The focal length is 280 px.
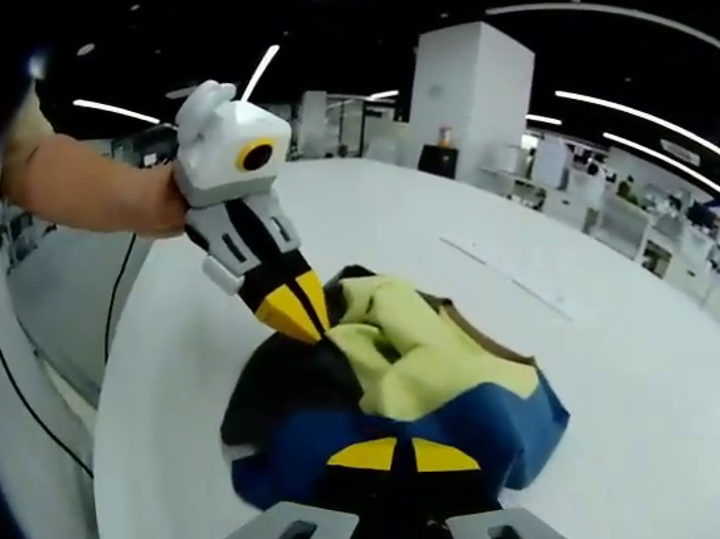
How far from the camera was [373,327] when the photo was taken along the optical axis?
20.0 centimetres

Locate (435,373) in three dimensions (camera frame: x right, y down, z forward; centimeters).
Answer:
(4.0, 5.6, 13.9)

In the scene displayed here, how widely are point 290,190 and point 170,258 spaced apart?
0.535 metres

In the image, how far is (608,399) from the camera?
17.1 centimetres

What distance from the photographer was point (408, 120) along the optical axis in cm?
330.6

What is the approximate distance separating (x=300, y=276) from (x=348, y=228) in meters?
0.358

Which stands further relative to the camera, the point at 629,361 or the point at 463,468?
the point at 629,361

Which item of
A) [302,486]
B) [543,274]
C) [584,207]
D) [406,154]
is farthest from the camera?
[406,154]

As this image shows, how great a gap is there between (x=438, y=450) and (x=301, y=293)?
14.4 centimetres

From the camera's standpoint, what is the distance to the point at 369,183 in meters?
1.014

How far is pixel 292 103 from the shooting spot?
509.3 cm

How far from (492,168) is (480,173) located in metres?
0.194

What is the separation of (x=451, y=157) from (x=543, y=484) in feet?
9.502

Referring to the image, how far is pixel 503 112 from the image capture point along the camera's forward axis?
2487 mm

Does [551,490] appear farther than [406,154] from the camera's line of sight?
No

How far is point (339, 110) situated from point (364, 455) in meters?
6.274

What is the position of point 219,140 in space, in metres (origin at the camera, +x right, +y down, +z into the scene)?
(-0.091, -0.085, 0.149)

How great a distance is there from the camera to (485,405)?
0.107 m

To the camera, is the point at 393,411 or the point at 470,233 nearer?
the point at 393,411

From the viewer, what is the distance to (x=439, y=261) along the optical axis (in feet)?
1.402

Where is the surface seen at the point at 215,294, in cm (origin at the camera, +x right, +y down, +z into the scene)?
(-19.2, 2.7, 33.4)

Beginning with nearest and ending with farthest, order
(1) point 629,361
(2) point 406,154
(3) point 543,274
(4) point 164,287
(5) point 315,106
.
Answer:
(1) point 629,361 → (4) point 164,287 → (3) point 543,274 → (2) point 406,154 → (5) point 315,106

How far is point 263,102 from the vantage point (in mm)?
4910
